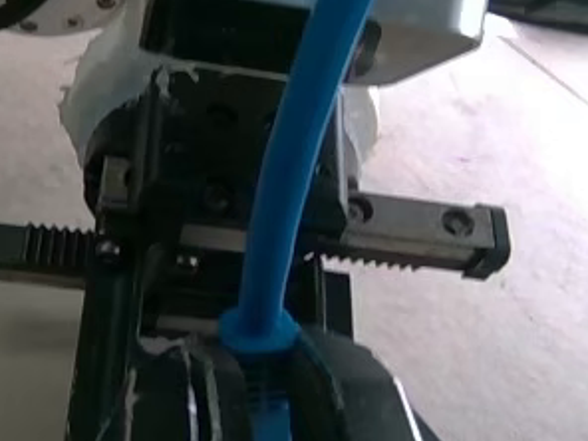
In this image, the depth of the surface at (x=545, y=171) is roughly 29.5 cm.
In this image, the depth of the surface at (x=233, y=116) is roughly 13.9 cm.
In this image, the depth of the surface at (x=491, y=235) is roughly 15.8 cm.
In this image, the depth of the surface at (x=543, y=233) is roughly 26.1 cm.
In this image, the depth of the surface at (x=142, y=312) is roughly 13.8 cm.
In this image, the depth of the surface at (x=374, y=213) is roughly 15.1 cm.
